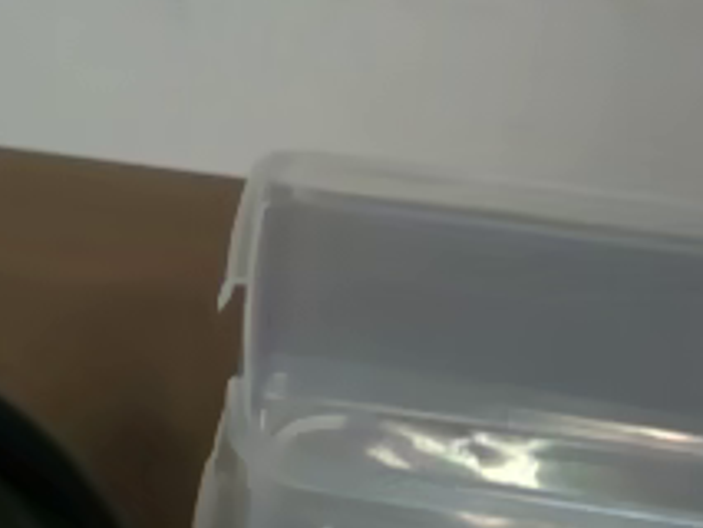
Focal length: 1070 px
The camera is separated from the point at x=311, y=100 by 0.611 m.
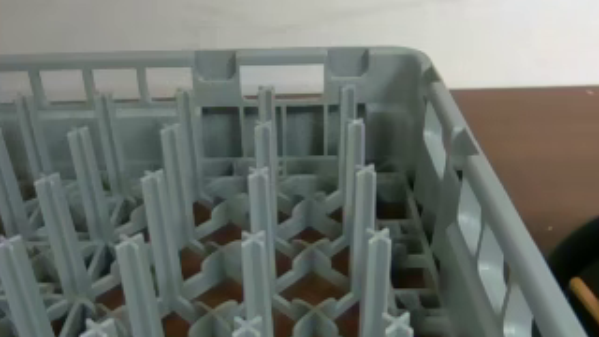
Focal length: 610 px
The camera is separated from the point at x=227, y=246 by 0.367 m.
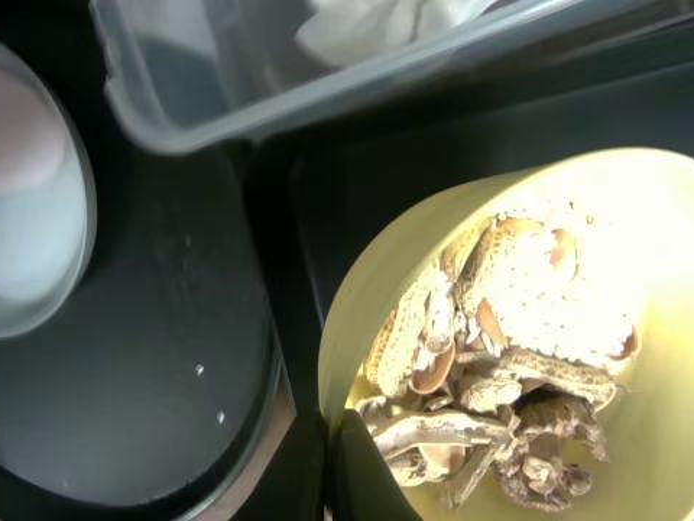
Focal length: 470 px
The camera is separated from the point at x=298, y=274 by 0.256 m.
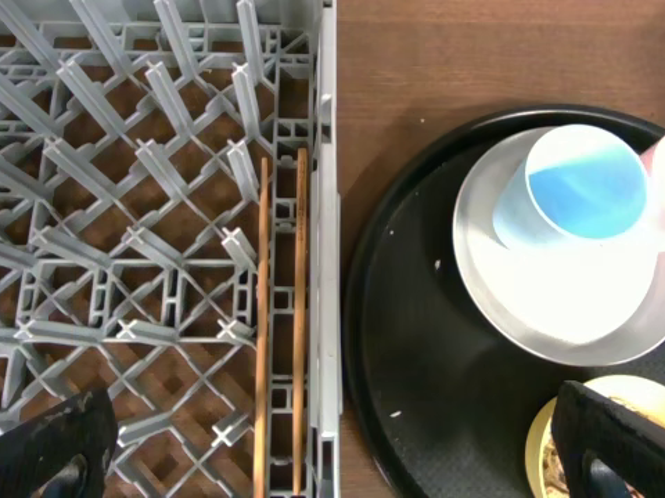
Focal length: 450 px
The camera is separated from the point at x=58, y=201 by 0.343 m.
